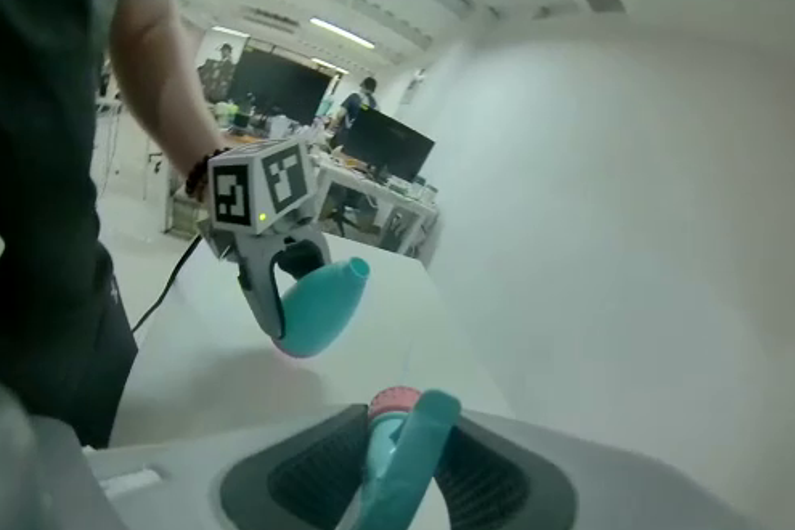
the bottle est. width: 70mm
